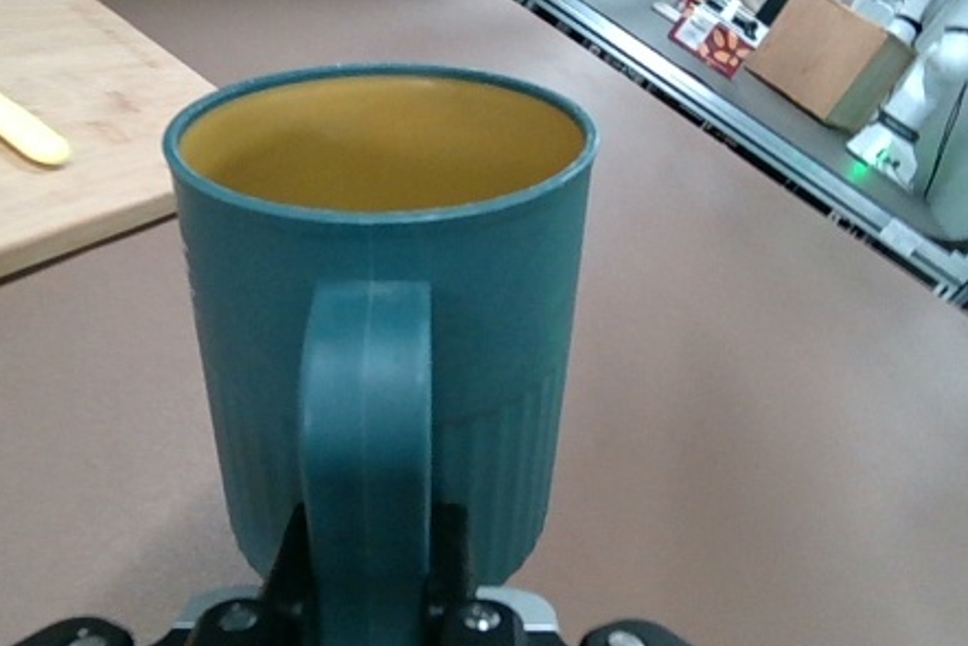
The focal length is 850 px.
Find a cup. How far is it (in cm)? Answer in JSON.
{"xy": [384, 217], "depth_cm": 12.6}
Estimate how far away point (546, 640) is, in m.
0.121
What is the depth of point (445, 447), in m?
0.144
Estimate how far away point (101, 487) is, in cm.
26.1
